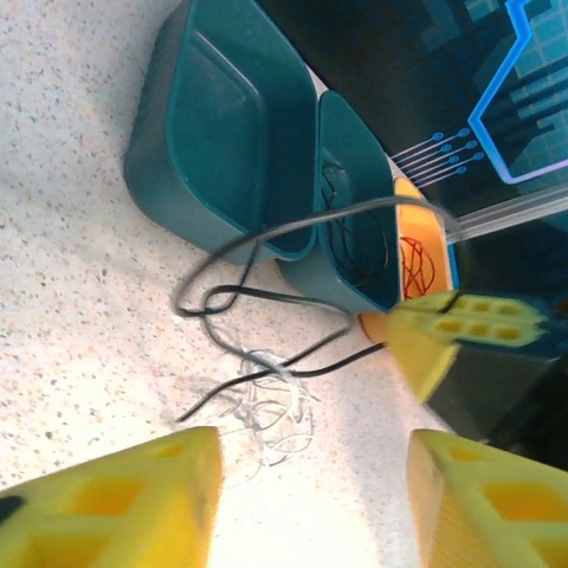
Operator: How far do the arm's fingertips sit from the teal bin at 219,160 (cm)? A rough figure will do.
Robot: 37
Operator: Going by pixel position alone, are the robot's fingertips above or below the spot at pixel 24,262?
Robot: below
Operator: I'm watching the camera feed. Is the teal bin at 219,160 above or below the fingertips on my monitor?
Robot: above
